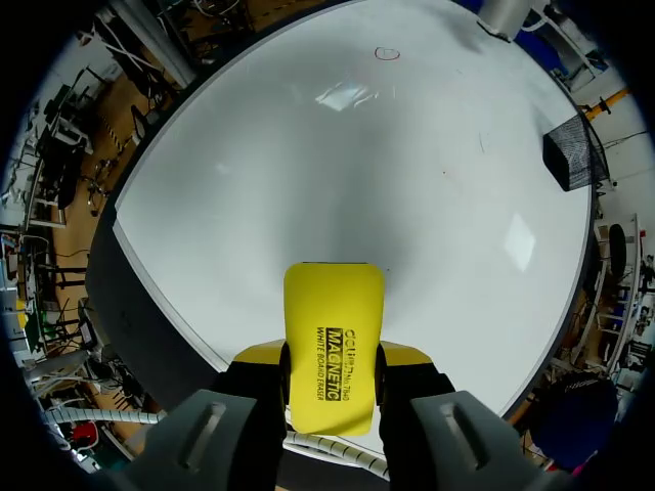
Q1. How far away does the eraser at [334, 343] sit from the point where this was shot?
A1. About 0.091 metres.

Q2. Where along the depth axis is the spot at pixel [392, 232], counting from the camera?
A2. About 0.168 metres.

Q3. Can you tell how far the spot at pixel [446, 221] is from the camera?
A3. About 0.168 metres.

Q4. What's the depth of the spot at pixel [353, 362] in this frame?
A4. About 0.090 metres.

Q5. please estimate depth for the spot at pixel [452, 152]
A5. About 0.170 metres.

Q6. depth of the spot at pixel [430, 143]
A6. About 0.171 metres.

